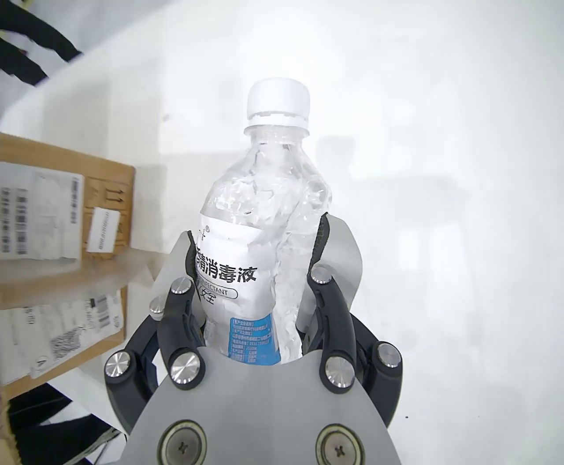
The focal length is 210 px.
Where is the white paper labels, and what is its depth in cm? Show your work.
Location: (40, 215)
Endpoints: (41, 167), (41, 260)
Size in pixels = 260 - 167 = 93 px
True size ~ 8.7 cm
Depth = focal length * true size / size in pixels = 210 * 8.7 / 93 = 19.6 cm
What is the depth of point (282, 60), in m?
0.192
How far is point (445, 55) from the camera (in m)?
0.143
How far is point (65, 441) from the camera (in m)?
0.681
